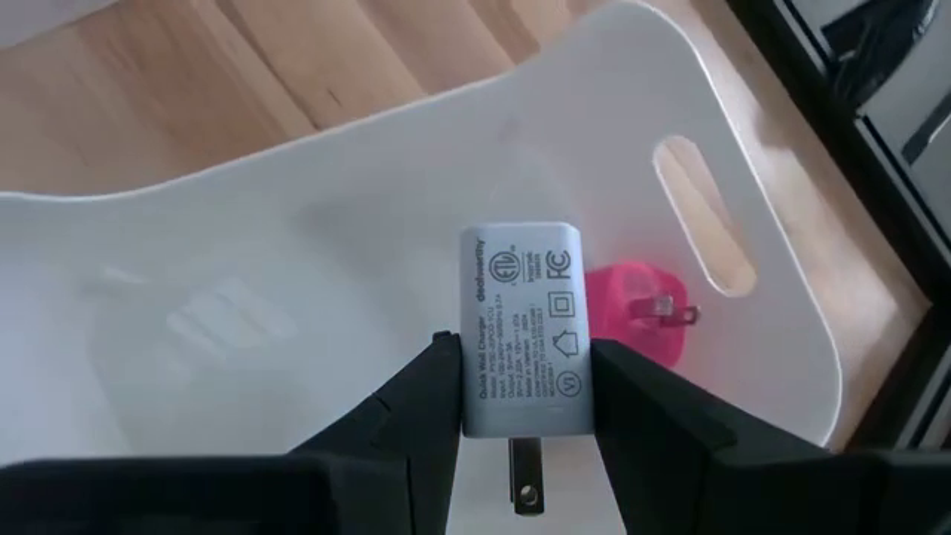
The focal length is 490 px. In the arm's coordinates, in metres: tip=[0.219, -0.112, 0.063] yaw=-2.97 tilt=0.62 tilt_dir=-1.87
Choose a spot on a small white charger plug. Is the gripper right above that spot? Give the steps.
Small white charger plug: at (523, 321)
Where the gripper would land: (530, 351)
Error right in the picture ≈ -0.006 m
Error up in the picture ≈ 0.005 m
Picture right, in the arm's axes = (cos(yaw), sin(yaw)) = (cos(-2.97), sin(-2.97)) = (-0.985, -0.171)
Picture up, in the arm's axes = (-sin(yaw), cos(yaw)) = (0.171, -0.985)
Move = error right * picture right + error up * picture up = -0.006 * (-0.985, -0.171) + 0.005 * (0.171, -0.985) = (0.007, -0.004) m
New position = tip + move = (0.219, -0.112) + (0.007, -0.004) = (0.226, -0.116) m
Distance to move = sqrt(0.007^2 + (-0.004)^2) = 0.008 m
Lined up (within 0.02 m)? 0.008 < 0.02, so yes
